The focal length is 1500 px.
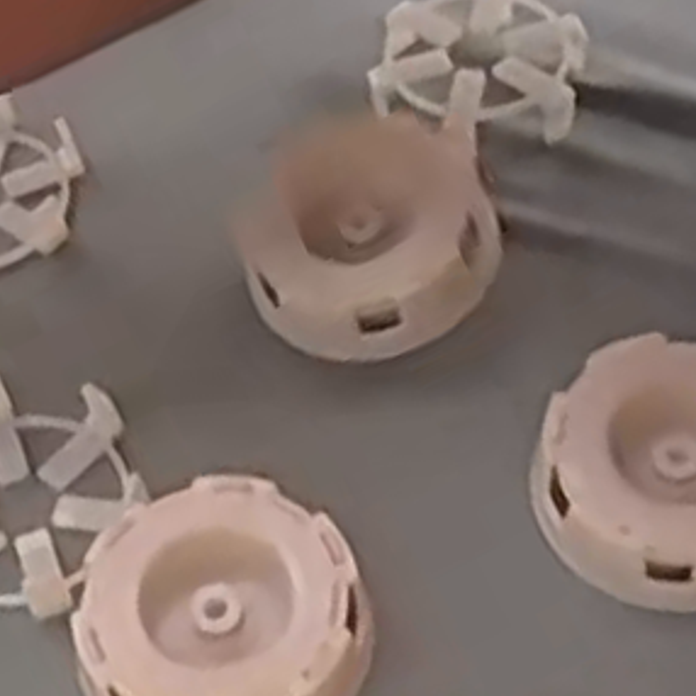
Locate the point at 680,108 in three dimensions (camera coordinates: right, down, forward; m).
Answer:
(0.092, -0.066, 0.420)

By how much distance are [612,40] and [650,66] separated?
0.044 ft

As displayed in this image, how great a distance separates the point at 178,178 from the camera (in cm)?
42.4

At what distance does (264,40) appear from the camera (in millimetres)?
445

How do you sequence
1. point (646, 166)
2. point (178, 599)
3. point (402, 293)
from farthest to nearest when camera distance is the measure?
point (646, 166) > point (402, 293) > point (178, 599)

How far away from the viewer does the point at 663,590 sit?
1.075 ft

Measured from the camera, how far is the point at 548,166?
41.5 centimetres

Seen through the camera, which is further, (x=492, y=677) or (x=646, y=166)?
(x=646, y=166)

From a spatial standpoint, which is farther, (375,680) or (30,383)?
(30,383)

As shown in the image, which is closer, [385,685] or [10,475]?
[385,685]

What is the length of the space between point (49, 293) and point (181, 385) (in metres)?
0.049

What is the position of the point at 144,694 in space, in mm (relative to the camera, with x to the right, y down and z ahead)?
(-42, 71, 305)

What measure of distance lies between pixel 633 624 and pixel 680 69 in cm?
16.9

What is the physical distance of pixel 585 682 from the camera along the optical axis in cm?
32.6

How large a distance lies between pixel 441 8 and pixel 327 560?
185 millimetres

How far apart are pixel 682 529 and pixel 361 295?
0.314ft

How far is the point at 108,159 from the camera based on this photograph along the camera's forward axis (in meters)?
0.428

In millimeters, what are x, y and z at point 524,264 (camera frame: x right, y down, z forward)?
(46, -22, 396)

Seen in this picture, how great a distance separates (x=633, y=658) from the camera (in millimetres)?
329

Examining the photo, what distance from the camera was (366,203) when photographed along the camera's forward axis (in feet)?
1.260

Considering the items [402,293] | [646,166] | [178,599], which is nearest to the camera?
[178,599]

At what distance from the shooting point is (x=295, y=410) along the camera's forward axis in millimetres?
374
